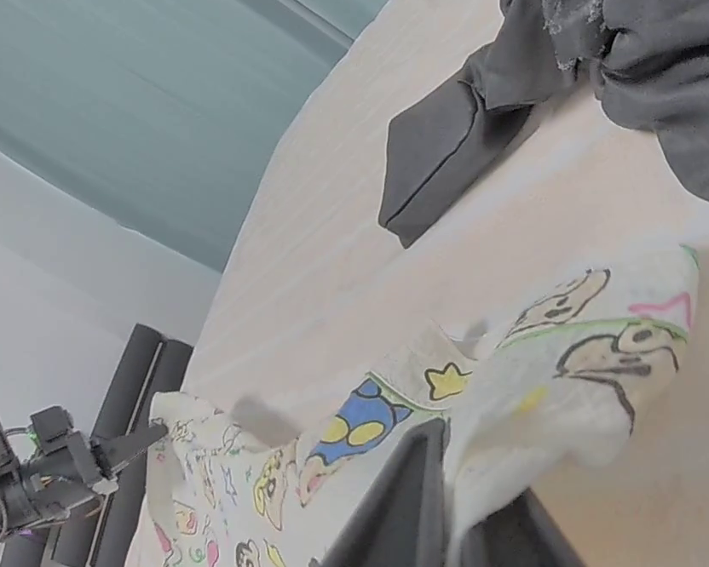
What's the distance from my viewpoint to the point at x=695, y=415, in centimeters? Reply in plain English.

The range from the camera to the point at x=695, y=415 is 10.5 centimeters.

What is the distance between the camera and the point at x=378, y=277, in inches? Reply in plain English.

The point at x=378, y=277 sits 13.1 inches from the camera.

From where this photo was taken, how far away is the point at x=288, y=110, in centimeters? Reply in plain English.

The camera sees the point at x=288, y=110 at a depth of 160.9 centimeters.

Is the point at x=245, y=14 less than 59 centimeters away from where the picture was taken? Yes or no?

no

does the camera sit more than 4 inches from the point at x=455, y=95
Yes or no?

yes

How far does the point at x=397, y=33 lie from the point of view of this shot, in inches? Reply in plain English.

In this image, the depth of the point at x=397, y=33 is roughly 26.4 inches.

